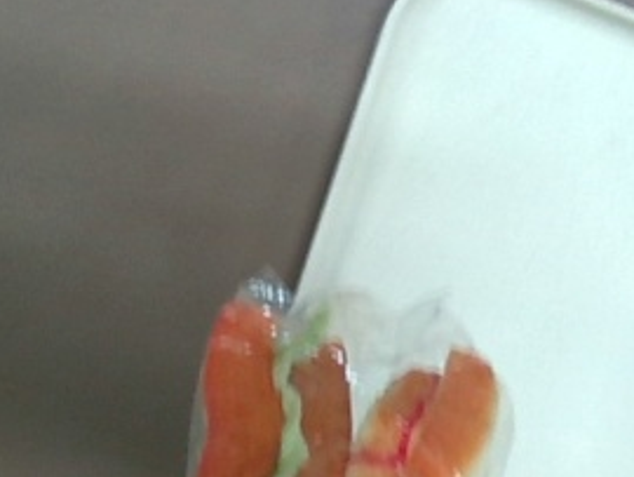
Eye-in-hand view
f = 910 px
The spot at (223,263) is 0.0 cm above the tabletop.
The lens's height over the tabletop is 35.3 cm.
